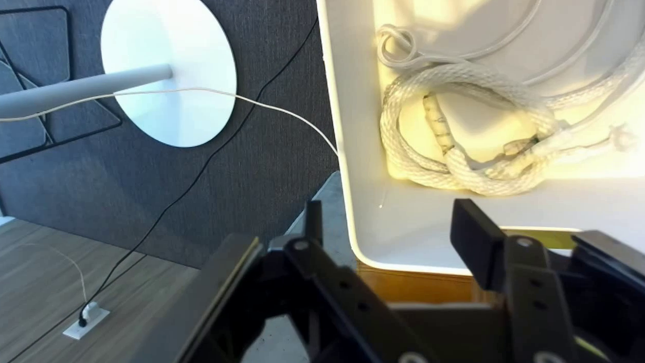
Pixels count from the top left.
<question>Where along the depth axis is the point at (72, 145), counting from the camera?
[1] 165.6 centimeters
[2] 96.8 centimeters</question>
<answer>1</answer>
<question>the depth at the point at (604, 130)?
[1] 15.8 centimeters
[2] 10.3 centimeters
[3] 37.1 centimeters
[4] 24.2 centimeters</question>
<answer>3</answer>
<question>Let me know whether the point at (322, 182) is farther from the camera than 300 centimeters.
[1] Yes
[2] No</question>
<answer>2</answer>
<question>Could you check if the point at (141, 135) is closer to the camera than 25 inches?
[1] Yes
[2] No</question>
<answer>2</answer>
